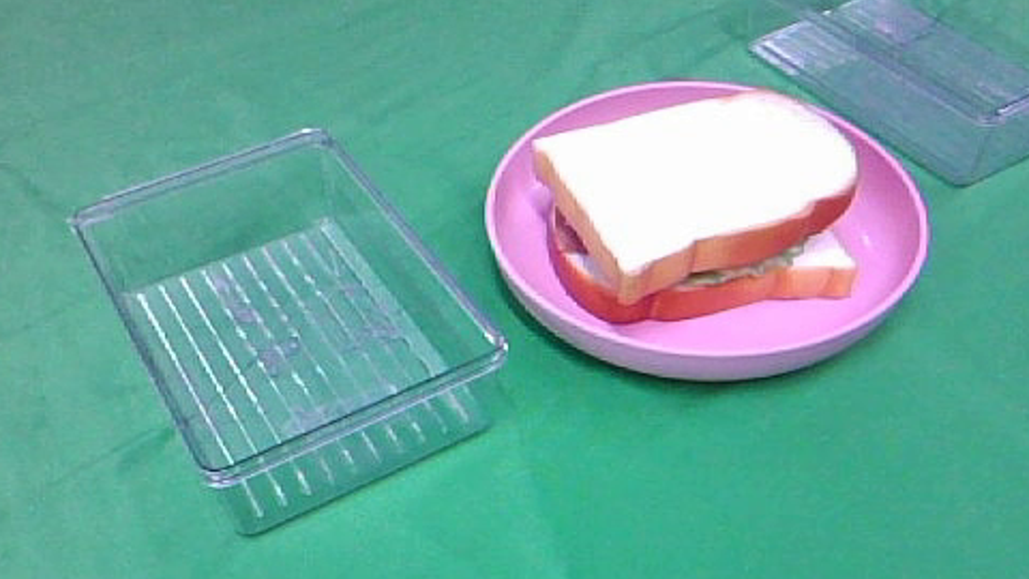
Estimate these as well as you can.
Width across the sandwich, please.
approximately 144 mm
Give me the depth of the sandwich.
approximately 481 mm
